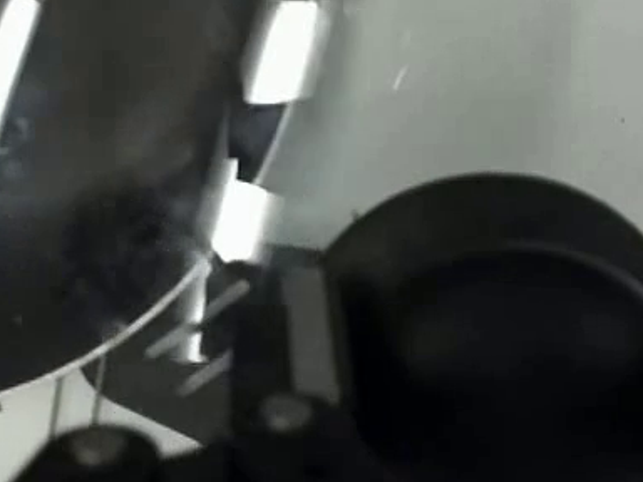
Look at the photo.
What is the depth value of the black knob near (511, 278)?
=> 157 mm
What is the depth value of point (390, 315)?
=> 159 mm
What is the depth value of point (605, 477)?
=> 159 mm
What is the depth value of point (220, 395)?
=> 422 mm
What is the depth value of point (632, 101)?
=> 411 mm
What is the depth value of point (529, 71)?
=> 410 mm
